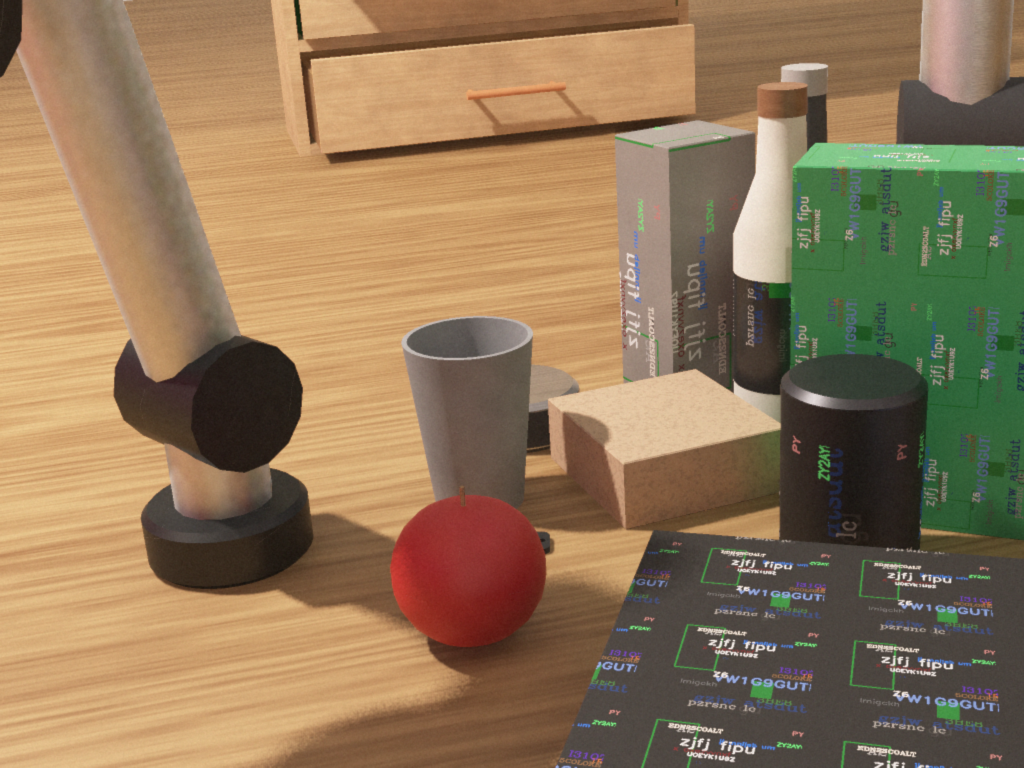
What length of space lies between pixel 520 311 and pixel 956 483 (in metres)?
0.512

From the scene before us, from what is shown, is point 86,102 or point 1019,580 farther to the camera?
point 86,102

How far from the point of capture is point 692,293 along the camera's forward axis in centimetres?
90.7

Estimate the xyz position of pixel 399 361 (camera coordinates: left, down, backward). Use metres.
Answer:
(0.091, -0.018, -1.085)

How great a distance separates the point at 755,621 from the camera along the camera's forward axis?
0.585m

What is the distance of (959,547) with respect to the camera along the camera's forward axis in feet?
2.445

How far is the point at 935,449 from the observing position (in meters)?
0.748

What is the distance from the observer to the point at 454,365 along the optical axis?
0.766 meters

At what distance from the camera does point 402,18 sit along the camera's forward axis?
6.114 ft

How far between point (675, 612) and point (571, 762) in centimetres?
11.4

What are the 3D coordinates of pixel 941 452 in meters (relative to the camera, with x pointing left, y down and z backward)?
(-0.238, 0.038, -0.747)

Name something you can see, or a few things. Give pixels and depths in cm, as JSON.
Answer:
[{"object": "cup", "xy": [472, 403], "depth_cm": 77.7}, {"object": "box", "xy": [665, 447], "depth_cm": 79.0}]

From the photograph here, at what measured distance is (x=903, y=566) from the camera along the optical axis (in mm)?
621

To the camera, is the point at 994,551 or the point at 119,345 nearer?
the point at 994,551

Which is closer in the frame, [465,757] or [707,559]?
[465,757]

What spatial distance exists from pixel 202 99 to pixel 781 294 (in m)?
1.851

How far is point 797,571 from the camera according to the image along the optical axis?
2.044 feet

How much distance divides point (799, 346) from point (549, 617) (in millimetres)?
209
